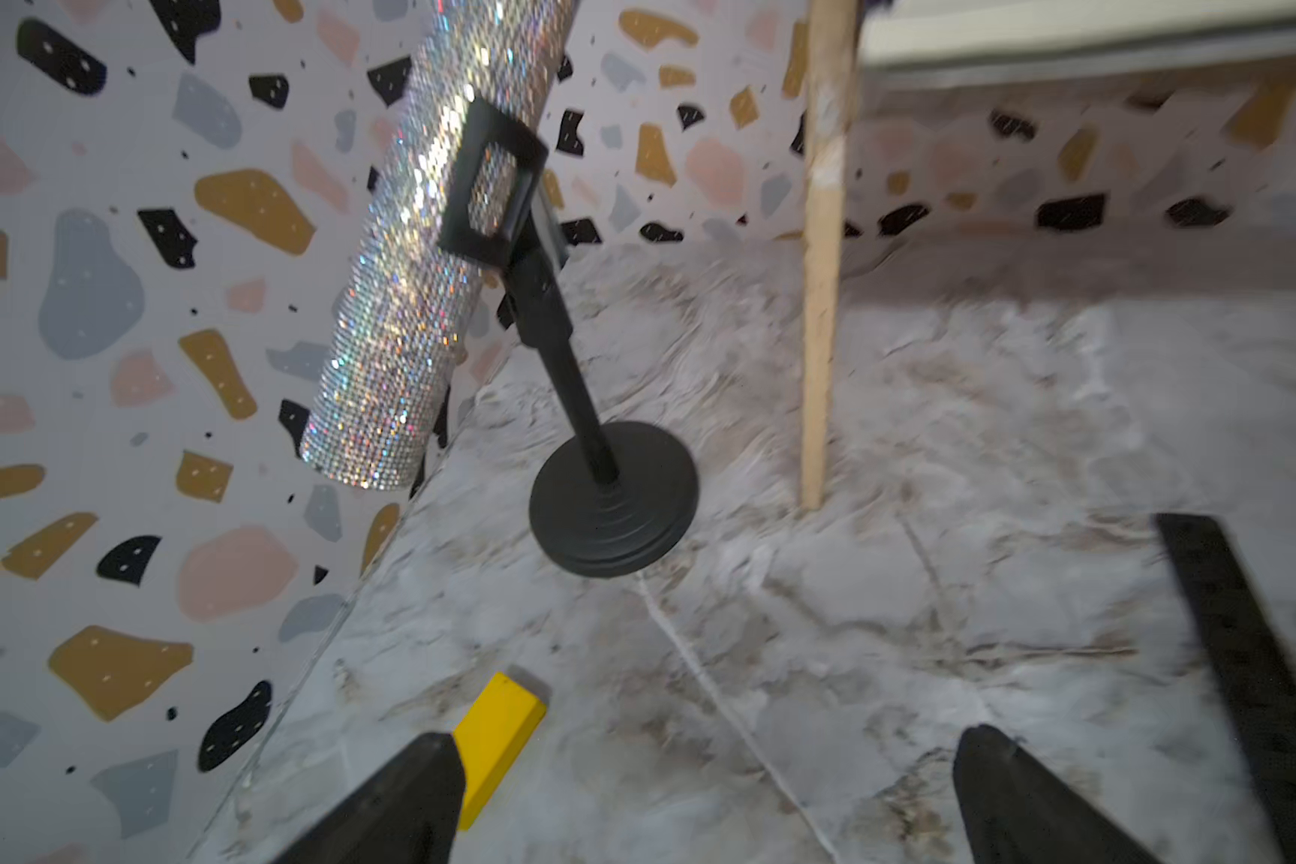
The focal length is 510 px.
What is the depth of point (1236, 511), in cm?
28.0
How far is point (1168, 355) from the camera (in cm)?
35.2
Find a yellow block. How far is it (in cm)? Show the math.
Pixel: (507, 711)
Edge pixels: (452, 732), (508, 769)
Size in the image = √((508 − 452)² + (769 − 732)²) = 67 px
True size ≈ 3.4 cm
Depth = focal length × true size ÷ size in the image = 510 × 3.4 ÷ 67 = 25.9 cm
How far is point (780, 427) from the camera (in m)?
0.361
